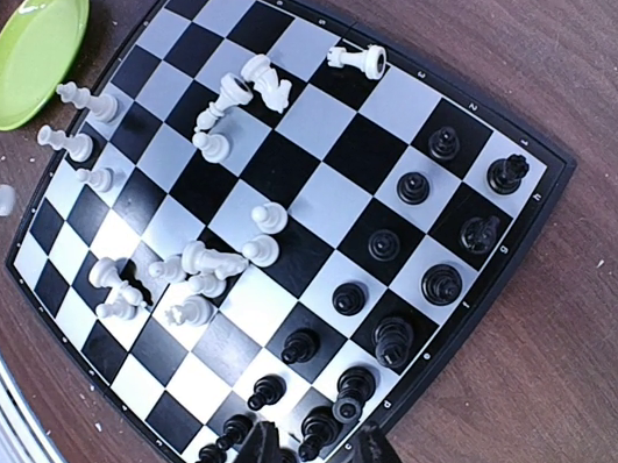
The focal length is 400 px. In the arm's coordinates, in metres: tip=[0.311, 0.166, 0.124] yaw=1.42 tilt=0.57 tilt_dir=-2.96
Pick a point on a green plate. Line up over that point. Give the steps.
Green plate: pixel (38, 43)
Going straight down, the gripper lands at: (356, 360)
Gap right in the picture ≈ -0.276 m
Gap up in the picture ≈ 0.247 m
Picture right, in the arm's axes = (cos(yaw), sin(yaw)) = (cos(1.42), sin(1.42)) = (0.150, 0.989)
Picture up, in the arm's axes = (-sin(yaw), cos(yaw)) = (-0.989, 0.150)
Move = gap right × picture right + gap up × picture up = -0.276 × (0.150, 0.989) + 0.247 × (-0.989, 0.150) = (-0.286, -0.236) m
Goal = tip + move = (0.311, 0.166) + (-0.286, -0.236) = (0.025, -0.070) m
Length of the move = √((-0.286)² + (-0.236)²) = 0.371 m
Lined up to begin with (within 0.02 m)? 0.371 ≥ 0.02, so no
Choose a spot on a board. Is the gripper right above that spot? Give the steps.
Board: pixel (331, 158)
Going straight down, the gripper lands at: (356, 360)
Gap right in the picture ≈ -0.010 m
Gap up in the picture ≈ 0.100 m
Picture right, in the arm's axes = (cos(yaw), sin(yaw)) = (cos(1.42), sin(1.42)) = (0.150, 0.989)
Picture up, in the arm's axes = (-sin(yaw), cos(yaw)) = (-0.989, 0.150)
Move = gap right × picture right + gap up × picture up = -0.010 × (0.150, 0.989) + 0.100 × (-0.989, 0.150) = (-0.100, 0.005) m
Goal = tip + move = (0.311, 0.166) + (-0.100, 0.005) = (0.211, 0.171) m
Length of the move = √((-0.100)² + 0.005²) = 0.100 m
Lined up (within 0.02 m)? 0.100 ≥ 0.02, so no
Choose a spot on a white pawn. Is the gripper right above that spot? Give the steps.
White pawn: pixel (79, 147)
Going straight down, the gripper lands at: (356, 360)
Gap right in the picture ≈ -0.173 m
Gap up in the picture ≈ 0.123 m
Picture right, in the arm's axes = (cos(yaw), sin(yaw)) = (cos(1.42), sin(1.42)) = (0.150, 0.989)
Picture up, in the arm's axes = (-sin(yaw), cos(yaw)) = (-0.989, 0.150)
Move = gap right × picture right + gap up × picture up = -0.173 × (0.150, 0.989) + 0.123 × (-0.989, 0.150) = (-0.148, -0.153) m
Goal = tip + move = (0.311, 0.166) + (-0.148, -0.153) = (0.163, 0.013) m
Length of the move = √((-0.148)² + (-0.153)²) = 0.213 m
Lined up (within 0.02 m)? 0.213 ≥ 0.02, so no
